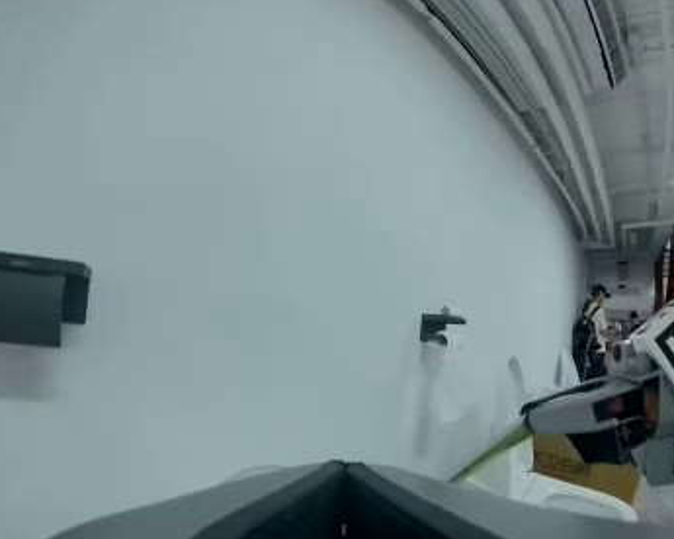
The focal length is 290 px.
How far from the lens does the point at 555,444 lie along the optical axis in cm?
115.6

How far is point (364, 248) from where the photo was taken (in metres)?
0.870

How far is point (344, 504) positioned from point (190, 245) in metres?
0.583

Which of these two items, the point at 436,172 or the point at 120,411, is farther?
the point at 436,172

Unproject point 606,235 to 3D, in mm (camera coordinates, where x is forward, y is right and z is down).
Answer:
(3446, 3880, -654)

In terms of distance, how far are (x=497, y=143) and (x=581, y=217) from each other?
2445mm

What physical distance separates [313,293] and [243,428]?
0.367 meters

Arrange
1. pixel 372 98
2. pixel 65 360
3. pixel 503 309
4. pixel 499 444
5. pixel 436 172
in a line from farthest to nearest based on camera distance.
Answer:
pixel 503 309
pixel 436 172
pixel 372 98
pixel 65 360
pixel 499 444

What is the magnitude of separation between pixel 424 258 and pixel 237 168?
0.705m

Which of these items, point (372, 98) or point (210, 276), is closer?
point (210, 276)

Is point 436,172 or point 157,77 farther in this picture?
point 436,172

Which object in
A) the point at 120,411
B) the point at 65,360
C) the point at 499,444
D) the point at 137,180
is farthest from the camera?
the point at 137,180

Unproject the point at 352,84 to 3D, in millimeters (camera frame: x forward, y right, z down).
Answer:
(911, 49, -605)

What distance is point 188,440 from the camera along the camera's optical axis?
0.501 meters

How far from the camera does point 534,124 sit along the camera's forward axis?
1981 mm

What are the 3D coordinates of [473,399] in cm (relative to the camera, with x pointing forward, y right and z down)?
(122.7, 65.4, 59.9)

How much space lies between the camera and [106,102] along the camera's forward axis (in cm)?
47.4

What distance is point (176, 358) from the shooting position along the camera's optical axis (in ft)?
1.703

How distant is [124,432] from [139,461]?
0.228 feet

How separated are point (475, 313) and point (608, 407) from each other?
1.180m

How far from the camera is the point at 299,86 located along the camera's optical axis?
0.777 meters

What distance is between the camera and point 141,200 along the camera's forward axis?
0.513 m

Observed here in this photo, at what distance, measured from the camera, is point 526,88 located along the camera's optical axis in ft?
5.453
